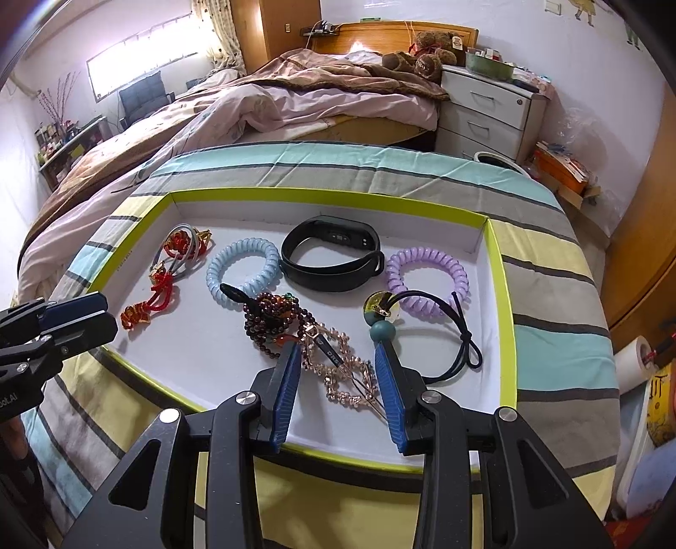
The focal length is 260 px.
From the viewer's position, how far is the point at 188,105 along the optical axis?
1.04 metres

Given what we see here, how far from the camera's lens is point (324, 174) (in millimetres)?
248

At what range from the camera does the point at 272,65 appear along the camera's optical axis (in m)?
1.42

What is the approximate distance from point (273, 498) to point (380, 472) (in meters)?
0.05

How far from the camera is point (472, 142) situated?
2.847 ft

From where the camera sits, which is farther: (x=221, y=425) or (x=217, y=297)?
(x=217, y=297)

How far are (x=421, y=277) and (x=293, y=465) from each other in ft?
0.43

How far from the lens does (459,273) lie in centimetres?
15.4

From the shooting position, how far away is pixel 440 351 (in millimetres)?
131

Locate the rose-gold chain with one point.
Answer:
[344,372]

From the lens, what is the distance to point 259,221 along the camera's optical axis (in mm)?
204

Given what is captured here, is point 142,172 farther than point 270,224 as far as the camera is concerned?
Yes

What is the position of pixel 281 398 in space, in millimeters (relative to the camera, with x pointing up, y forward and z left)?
(-39, 80, 18)

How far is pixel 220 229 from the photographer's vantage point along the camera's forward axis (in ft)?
0.67

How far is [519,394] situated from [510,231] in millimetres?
140

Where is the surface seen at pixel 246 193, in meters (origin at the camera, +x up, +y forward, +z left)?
(0.072, 0.191, 0.072)

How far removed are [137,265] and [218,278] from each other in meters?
0.10

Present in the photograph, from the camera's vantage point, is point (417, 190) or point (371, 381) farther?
point (417, 190)
